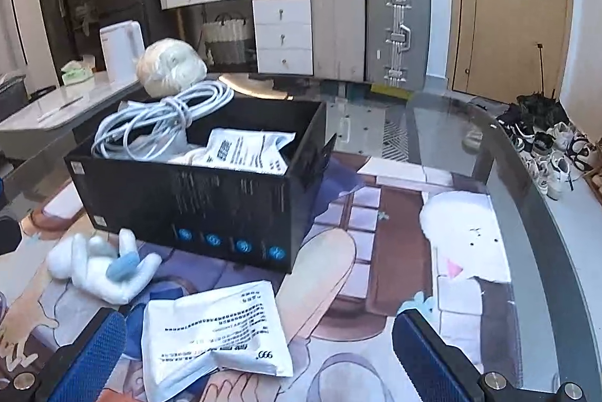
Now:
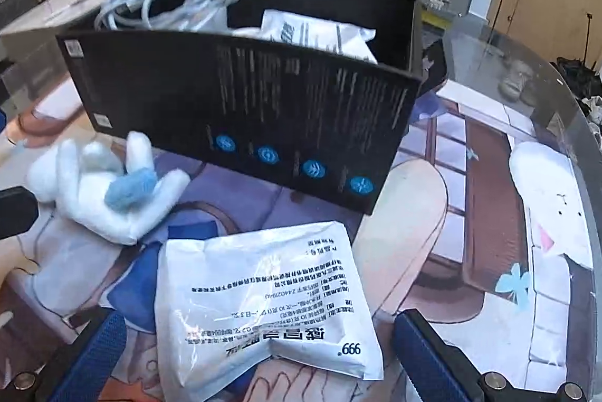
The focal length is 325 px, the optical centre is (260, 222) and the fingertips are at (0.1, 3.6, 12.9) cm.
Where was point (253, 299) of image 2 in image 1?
[205, 332]
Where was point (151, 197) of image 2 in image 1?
[136, 271]
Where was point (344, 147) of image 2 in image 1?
[259, 229]
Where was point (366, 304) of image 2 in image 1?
[283, 331]
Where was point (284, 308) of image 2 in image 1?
[225, 337]
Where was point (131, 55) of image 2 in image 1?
[118, 176]
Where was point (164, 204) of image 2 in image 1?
[145, 276]
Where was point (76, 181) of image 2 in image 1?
[85, 264]
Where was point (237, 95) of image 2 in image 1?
[186, 202]
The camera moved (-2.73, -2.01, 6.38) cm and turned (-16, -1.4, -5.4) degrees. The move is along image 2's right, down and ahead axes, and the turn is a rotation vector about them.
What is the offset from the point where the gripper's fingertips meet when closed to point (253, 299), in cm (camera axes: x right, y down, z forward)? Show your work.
Match in image 1: (205, 332)
Lens distortion: too large to triangulate
Estimated depth: about 11.6 cm
Right of the camera = (x - centre x) * depth / focal length = (253 - 260) * 11.6 / 325 = -0.2 cm
Down from the camera = (y - centre y) * depth / focal length = (299 - 222) * 11.6 / 325 = 2.7 cm
Offset = (right, down, depth) - fingertips = (-0.2, 2.7, 11.6) - (0.1, 3.6, 12.9) = (-0.3, -0.9, -1.3) cm
Would the fingertips close on that exact spot? maybe
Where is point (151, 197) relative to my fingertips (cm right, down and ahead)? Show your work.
Match in image 1: (136, 271)
Lens distortion: too large to triangulate
Estimated depth: about 12.8 cm
Right of the camera: about -4.5 cm
Down from the camera: about -1.0 cm
Offset = (right, down, depth) - fingertips = (-4.5, -1.0, 12.8) - (0.1, 3.6, 12.9) = (-4.6, -4.6, -0.1) cm
Would the fingertips close on that exact spot? no
